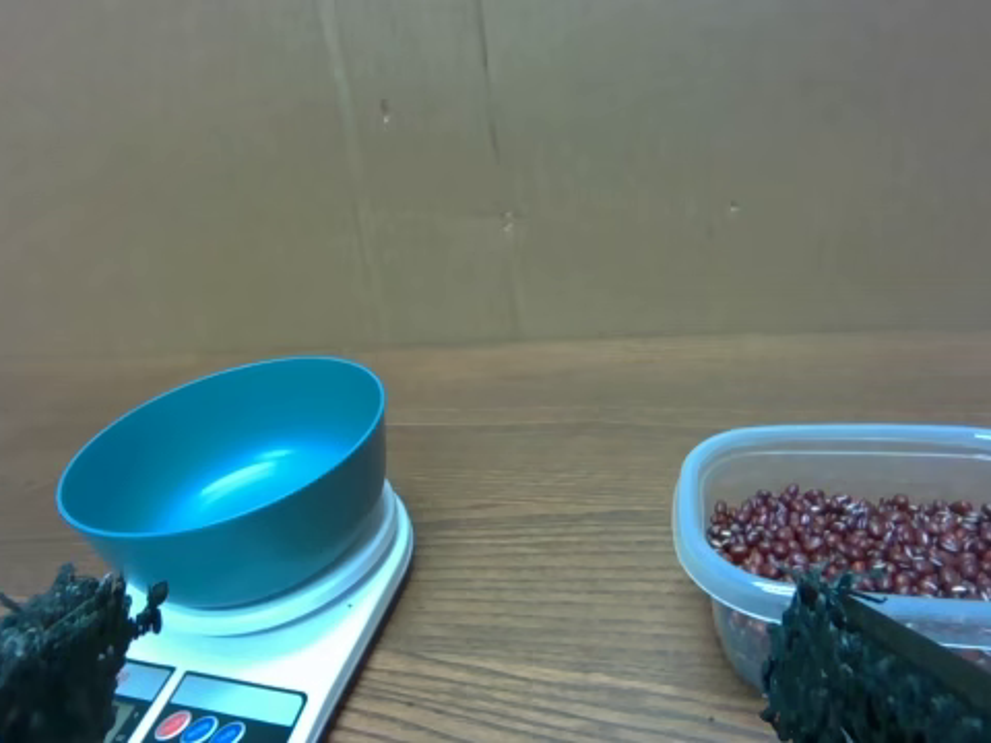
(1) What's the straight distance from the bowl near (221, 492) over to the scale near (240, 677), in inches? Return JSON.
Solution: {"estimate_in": 5.2}
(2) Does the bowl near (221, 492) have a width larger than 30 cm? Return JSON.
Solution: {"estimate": false}
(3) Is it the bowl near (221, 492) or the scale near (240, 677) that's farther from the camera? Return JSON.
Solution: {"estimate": "bowl"}
